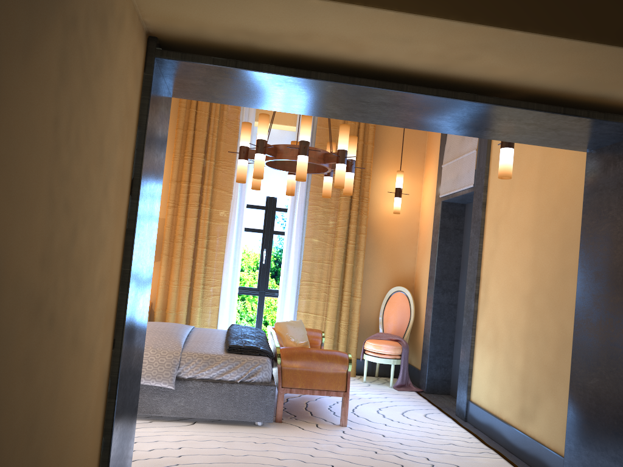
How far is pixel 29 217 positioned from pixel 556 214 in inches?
140

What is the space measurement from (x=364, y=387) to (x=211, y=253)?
92.4 inches

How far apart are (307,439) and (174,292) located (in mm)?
2920

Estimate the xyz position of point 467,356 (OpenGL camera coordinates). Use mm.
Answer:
(1450, -1039, -5012)

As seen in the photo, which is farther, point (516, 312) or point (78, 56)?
point (516, 312)

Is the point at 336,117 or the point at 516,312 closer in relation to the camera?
the point at 336,117

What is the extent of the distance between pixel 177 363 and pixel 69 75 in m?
2.97

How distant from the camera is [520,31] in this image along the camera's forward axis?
1.99 m

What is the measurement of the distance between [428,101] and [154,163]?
1351mm

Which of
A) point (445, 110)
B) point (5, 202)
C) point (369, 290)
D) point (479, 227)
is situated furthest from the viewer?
point (369, 290)

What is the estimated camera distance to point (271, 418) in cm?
413

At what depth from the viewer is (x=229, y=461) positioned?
337 cm

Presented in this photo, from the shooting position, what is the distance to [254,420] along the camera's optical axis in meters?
4.12

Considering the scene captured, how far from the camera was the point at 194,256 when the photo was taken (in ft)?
21.0

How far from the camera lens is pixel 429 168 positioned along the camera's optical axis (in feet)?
22.1

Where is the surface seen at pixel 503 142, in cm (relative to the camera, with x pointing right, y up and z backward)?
(128, 68, -359)

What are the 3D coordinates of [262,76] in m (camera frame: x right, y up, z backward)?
(-0.22, 0.77, -2.46)

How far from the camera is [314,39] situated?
7.30ft

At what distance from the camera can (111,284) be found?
216 centimetres

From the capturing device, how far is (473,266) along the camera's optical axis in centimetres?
508

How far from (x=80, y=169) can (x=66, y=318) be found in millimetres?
452

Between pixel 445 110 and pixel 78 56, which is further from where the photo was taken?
pixel 445 110

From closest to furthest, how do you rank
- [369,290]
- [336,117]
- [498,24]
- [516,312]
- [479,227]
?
[498,24] → [336,117] → [516,312] → [479,227] → [369,290]
